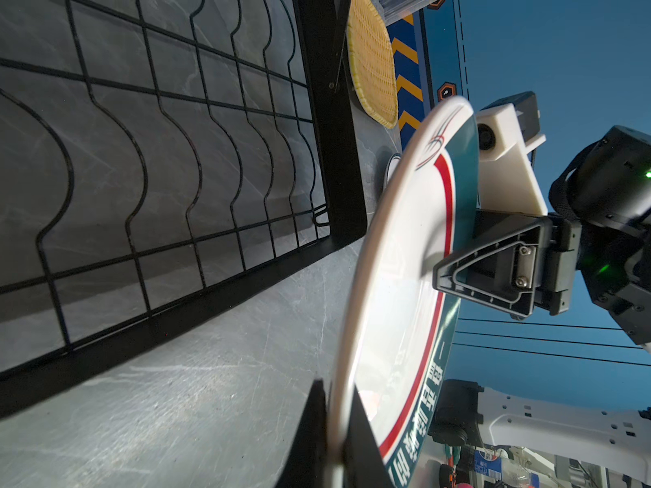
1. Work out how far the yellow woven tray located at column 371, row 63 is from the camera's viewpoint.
~50.9 centimeters
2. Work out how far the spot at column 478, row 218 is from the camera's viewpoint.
~21.8 centimeters
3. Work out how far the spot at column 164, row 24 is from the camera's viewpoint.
~19.5 centimeters
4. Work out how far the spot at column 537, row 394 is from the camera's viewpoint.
~66.9 centimeters
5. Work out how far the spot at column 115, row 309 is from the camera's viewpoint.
~16.9 centimeters
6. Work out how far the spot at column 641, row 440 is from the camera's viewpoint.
~32.6 centimeters
